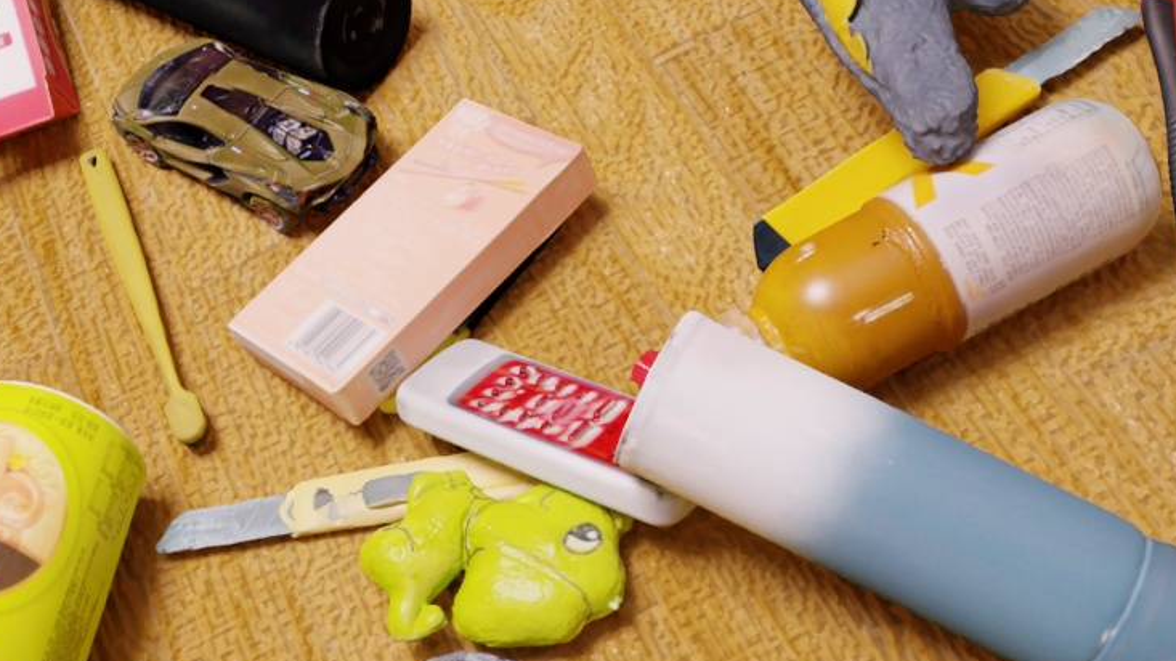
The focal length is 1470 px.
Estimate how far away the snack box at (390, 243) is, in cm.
65.1
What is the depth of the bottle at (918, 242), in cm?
58.7
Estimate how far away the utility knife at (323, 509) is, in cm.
61.2
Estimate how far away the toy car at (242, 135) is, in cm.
71.2
